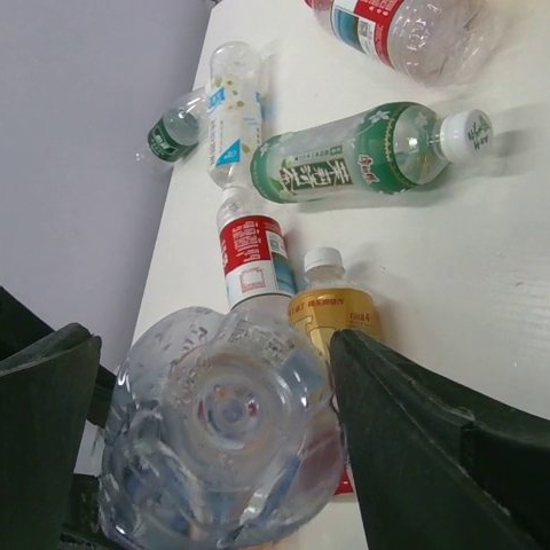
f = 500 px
the yellow bottle left or right of hand: right
